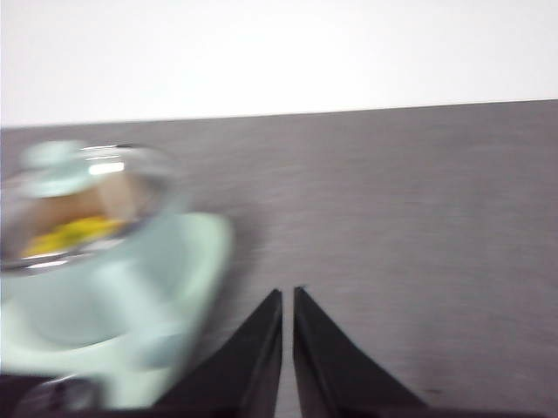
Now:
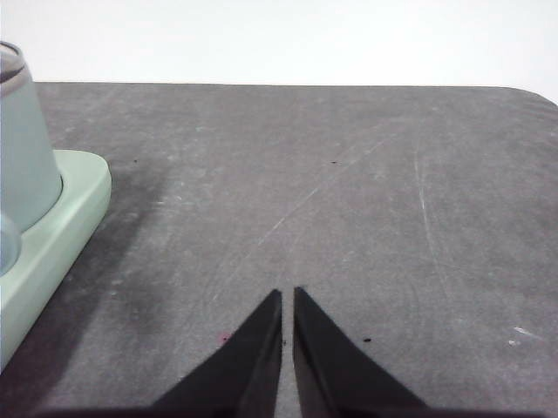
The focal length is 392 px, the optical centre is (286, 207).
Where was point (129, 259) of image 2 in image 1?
[243, 305]
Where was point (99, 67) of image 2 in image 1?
[199, 106]
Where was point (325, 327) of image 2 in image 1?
on the gripper
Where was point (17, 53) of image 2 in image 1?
[163, 162]
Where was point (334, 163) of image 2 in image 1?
[413, 204]
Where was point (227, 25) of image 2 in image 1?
[309, 62]
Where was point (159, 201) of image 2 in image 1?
[262, 248]
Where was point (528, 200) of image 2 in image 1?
out of view
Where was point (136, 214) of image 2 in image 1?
[245, 262]
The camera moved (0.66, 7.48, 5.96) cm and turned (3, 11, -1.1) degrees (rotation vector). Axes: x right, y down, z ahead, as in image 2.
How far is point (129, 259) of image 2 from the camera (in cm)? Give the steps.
Same point in image 1: (243, 305)
Lens distortion: small
With the camera's turn undone = (243, 305) rotated by (-3, -11, 1.1) degrees = (161, 330)
Disparity in y = 330 - 259 = 71 px
Pixels from centre = 330 - 207 = 123 px
Depth = (focal length × move down - pixels from centre × move ahead) / disparity = (392 × 7.48 - 123 × 5.96) / 71 = (2932.16 - 733.08) / 71 = 2199.08 / 71 = 31.0 cm
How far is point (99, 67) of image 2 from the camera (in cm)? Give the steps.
Same point in image 1: (199, 106)
Lens distortion: small
With the camera's turn undone = (199, 106) rotated by (-3, -11, 1.1) degrees = (119, 120)
Disparity in y = 120 - 67 = 53 px
Pixels from centre = 120 - 207 = -87 px
Depth = (focal length × move down - pixels from centre × move ahead) / disparity = (392 × 7.48 - (-87) × 5.96) / 53 = (2932.16 - (-518.52)) / 53 = 3450.68 / 53 = 65.1 cm
